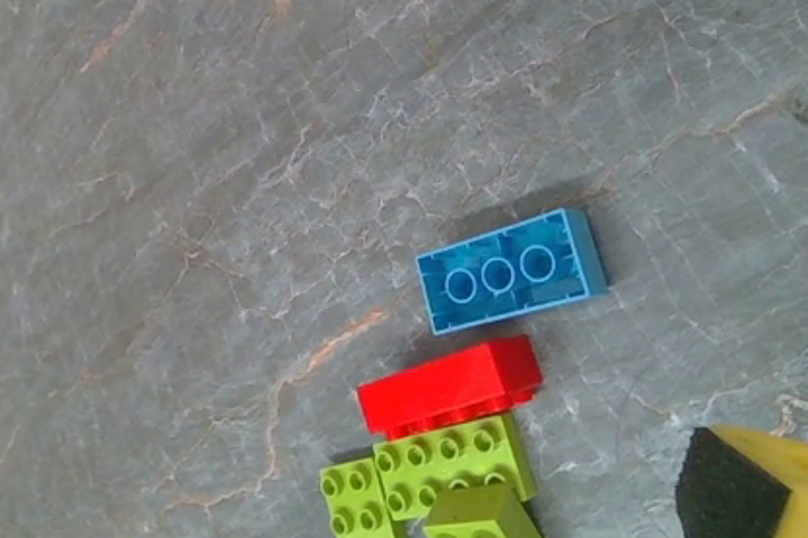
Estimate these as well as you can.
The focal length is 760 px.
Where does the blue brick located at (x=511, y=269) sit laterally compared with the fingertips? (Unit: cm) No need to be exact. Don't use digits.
right eight centimetres
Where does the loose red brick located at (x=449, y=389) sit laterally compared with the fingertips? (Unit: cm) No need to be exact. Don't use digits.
right five centimetres
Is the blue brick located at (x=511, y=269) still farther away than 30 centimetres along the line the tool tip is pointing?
nope
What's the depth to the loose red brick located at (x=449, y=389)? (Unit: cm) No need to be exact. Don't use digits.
twenty-eight centimetres
